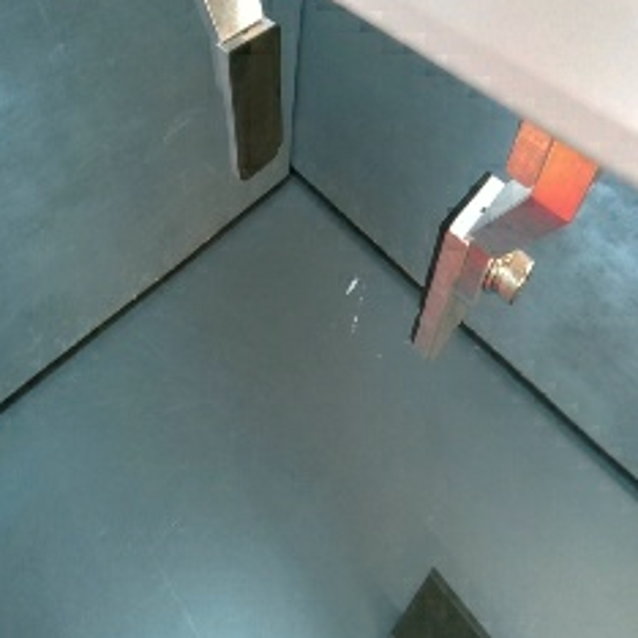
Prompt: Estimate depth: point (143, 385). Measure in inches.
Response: The camera is 12.8 in from point (143, 385).

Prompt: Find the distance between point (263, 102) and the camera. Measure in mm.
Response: The camera is 154 mm from point (263, 102).

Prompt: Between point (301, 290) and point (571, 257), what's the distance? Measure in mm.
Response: Close to 206 mm.

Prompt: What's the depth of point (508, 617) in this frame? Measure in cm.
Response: Approximately 25.9 cm.

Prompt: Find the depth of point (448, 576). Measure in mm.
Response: Roughly 269 mm.

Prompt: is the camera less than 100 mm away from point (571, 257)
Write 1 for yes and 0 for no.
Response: 0

